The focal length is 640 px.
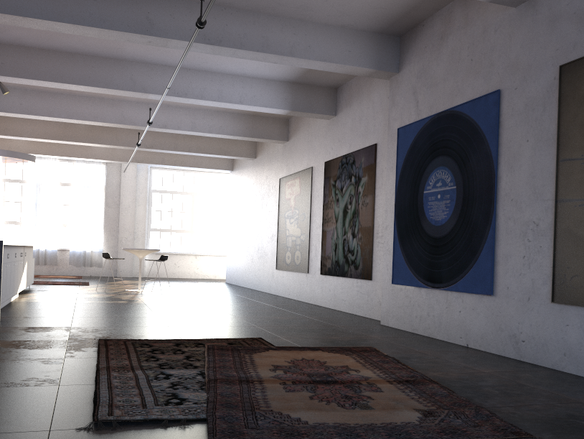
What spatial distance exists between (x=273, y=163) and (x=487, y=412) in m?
12.2

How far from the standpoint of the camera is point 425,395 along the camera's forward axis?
13.5ft

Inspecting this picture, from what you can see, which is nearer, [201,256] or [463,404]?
[463,404]

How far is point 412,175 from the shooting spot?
26.8ft

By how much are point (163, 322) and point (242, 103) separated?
4.51m

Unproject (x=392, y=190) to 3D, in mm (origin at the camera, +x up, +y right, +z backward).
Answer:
(404, 1380, -8741)

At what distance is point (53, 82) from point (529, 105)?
24.1ft

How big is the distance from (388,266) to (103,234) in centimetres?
1462

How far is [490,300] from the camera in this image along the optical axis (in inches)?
253

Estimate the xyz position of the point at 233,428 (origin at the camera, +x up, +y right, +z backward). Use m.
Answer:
(-1.05, -0.29, -3.16)

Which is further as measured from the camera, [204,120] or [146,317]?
[204,120]

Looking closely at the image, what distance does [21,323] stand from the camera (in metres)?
7.52

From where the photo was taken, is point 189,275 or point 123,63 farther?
point 189,275

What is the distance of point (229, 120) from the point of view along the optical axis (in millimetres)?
13976

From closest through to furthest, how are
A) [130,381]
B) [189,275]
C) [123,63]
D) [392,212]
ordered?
1. [130,381]
2. [392,212]
3. [123,63]
4. [189,275]

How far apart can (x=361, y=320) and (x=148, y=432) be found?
253 inches

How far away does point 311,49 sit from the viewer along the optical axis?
839cm

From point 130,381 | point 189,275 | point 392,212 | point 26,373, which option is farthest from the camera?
point 189,275

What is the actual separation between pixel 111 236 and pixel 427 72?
15.5m

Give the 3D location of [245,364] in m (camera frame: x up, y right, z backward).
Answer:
(-1.16, -0.37, -5.06)

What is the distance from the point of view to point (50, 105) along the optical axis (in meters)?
12.9

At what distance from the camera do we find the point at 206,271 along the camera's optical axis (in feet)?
73.4

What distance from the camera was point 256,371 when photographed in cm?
477
